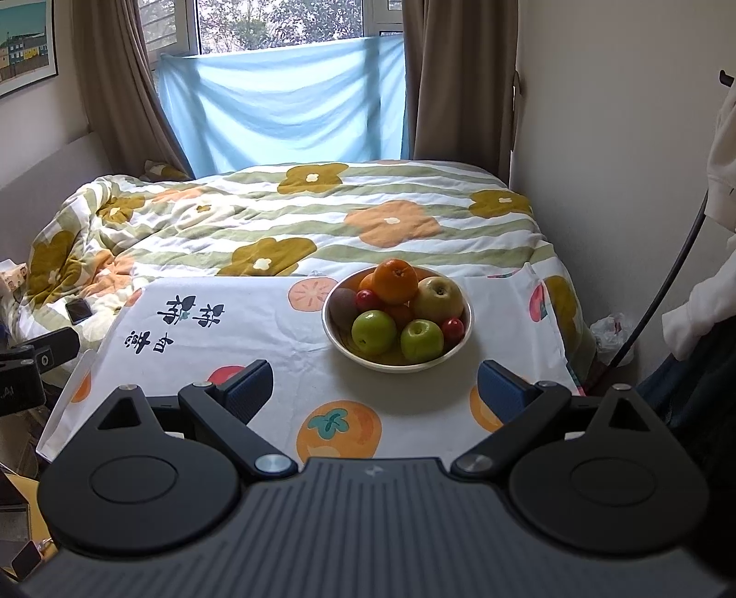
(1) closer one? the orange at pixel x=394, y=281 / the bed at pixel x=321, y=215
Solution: It looks like the orange is nearer.
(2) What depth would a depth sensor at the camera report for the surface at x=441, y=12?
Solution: The camera is 1085mm from the surface at x=441, y=12.
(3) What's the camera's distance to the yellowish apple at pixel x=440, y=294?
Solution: The yellowish apple at pixel x=440, y=294 sits about 436mm away.
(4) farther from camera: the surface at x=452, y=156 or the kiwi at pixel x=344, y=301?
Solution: My answer is the surface at x=452, y=156.
